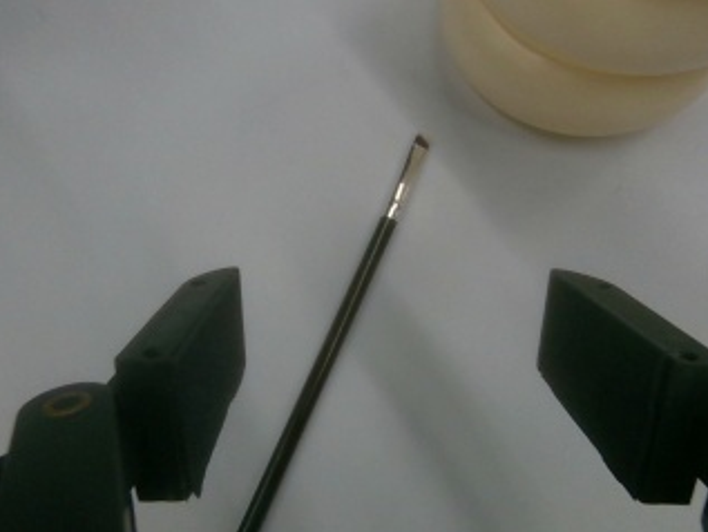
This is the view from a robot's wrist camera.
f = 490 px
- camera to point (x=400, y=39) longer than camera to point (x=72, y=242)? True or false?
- true
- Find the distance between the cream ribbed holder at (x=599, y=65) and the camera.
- roughly 5.5in
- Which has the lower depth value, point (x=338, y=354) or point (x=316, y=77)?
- point (x=338, y=354)
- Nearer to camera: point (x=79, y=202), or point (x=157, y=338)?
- point (x=157, y=338)
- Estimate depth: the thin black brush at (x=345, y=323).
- roughly 6.3in
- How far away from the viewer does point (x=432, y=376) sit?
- roughly 6.2in
